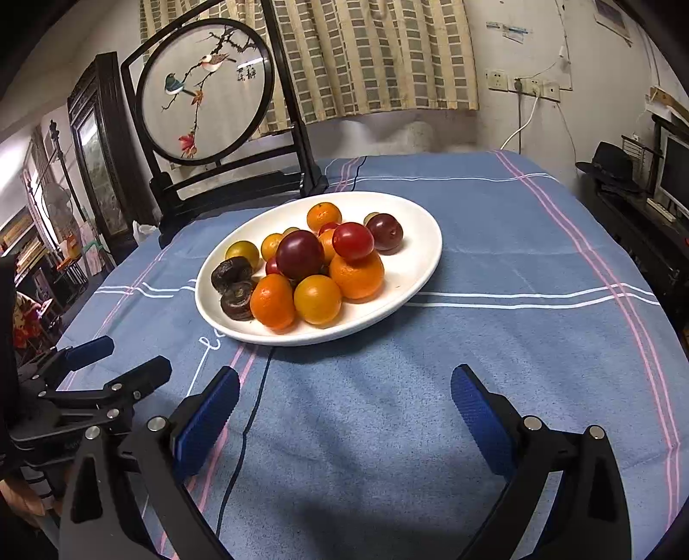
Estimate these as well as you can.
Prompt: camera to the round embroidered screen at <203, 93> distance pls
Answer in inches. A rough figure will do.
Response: 12 inches

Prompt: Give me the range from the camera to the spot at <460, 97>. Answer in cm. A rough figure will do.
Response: 66 centimetres

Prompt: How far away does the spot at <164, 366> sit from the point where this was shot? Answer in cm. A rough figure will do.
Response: 14 centimetres

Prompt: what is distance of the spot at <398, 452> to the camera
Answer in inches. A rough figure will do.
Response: 5 inches

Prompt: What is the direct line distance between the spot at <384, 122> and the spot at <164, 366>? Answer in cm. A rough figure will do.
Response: 108 centimetres

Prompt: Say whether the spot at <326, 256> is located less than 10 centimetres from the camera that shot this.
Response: No

